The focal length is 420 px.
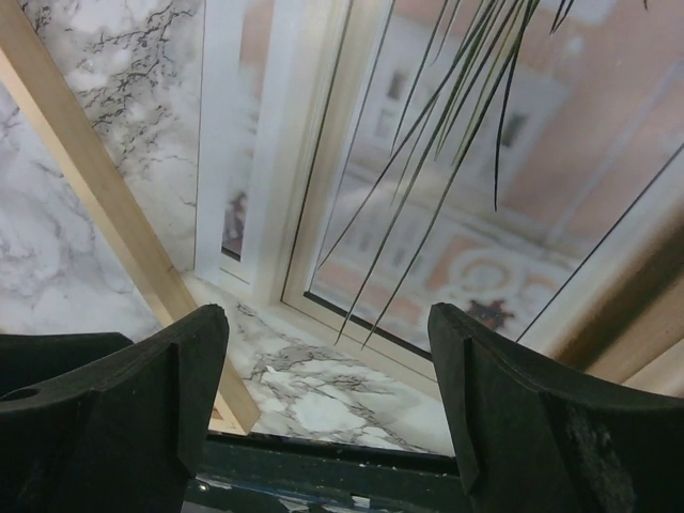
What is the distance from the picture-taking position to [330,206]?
186 millimetres

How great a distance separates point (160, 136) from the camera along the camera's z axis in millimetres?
207

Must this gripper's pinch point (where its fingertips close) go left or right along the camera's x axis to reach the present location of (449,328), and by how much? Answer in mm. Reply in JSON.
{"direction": "right", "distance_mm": 37}

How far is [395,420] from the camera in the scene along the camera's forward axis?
0.854ft

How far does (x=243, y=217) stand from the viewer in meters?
0.209

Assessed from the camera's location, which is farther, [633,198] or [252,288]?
[252,288]

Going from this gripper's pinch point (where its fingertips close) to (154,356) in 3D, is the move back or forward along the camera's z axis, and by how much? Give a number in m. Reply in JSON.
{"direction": "back", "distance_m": 0.053}

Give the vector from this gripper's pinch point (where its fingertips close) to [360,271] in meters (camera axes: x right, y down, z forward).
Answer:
(0.014, -0.013, 0.051)

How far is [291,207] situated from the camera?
0.639 ft

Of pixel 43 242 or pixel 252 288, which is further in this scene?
pixel 43 242

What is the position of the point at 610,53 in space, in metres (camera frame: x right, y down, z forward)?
(0.078, -0.060, 0.122)

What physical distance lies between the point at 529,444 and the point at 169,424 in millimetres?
80

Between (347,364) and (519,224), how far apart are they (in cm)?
13.5

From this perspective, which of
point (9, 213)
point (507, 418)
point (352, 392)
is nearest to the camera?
point (507, 418)

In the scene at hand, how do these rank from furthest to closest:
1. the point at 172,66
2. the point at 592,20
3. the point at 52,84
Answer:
the point at 52,84 → the point at 172,66 → the point at 592,20

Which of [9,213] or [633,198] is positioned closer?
[633,198]

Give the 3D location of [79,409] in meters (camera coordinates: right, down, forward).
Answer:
(-0.043, 0.024, 0.067)

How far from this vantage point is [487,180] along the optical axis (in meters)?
0.154

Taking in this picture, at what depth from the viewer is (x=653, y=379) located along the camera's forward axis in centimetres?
17.1

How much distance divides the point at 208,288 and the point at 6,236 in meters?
0.196

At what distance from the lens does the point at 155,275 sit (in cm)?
25.2

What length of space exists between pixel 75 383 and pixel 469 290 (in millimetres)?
148

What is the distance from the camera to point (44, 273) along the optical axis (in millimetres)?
334

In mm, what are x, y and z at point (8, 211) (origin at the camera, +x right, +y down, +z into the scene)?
(-247, -35, 304)

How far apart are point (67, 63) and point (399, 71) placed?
17.0 centimetres

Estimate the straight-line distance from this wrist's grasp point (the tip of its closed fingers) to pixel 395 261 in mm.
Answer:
52

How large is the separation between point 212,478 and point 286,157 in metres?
0.388
